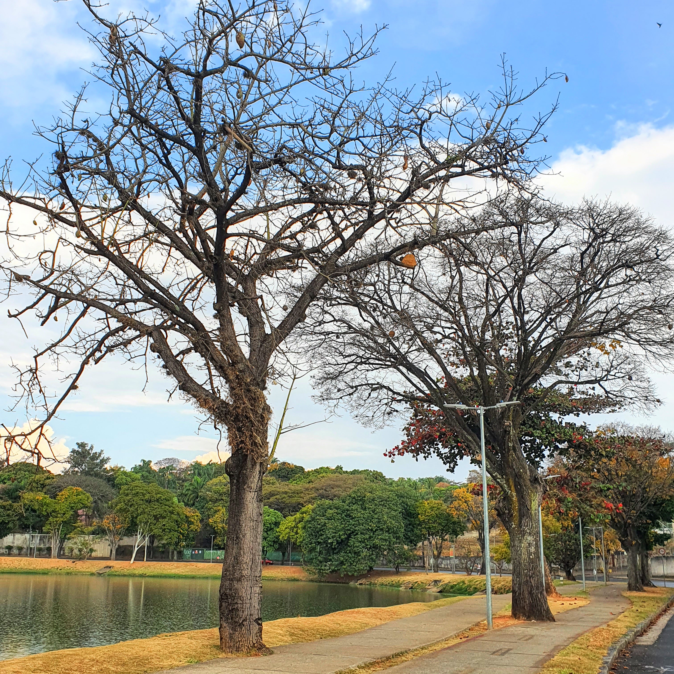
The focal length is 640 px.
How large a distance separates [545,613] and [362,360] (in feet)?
24.9

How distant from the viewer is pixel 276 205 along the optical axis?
9.77 m

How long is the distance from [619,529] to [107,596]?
26.4 meters

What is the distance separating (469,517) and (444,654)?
4355 centimetres

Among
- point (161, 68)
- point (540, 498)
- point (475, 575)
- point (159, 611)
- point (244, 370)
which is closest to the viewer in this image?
point (161, 68)

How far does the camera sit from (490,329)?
649 inches

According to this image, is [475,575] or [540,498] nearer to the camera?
[540,498]

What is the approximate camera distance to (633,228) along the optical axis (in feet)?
47.9

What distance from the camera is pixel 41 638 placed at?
18.7m

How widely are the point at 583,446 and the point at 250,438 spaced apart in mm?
14298

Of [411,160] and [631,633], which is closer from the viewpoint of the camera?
[411,160]

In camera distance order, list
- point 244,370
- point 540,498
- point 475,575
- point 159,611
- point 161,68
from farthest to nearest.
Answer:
1. point 475,575
2. point 159,611
3. point 540,498
4. point 244,370
5. point 161,68

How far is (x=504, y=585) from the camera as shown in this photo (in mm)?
28922

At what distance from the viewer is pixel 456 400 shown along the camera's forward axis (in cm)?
1844

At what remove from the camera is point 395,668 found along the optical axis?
924 cm

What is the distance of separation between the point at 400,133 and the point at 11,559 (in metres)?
61.6

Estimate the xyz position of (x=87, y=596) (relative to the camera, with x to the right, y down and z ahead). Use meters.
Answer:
(-12.91, 13.41, 33.28)

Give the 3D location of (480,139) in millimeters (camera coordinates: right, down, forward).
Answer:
(2198, -3022, 9844)

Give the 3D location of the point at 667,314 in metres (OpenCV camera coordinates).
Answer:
(7.62, -0.53, 14.85)

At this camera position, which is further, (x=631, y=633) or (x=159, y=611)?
(x=159, y=611)

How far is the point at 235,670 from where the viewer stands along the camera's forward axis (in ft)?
26.9

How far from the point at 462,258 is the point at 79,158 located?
25.7ft

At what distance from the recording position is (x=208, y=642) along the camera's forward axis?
997 cm
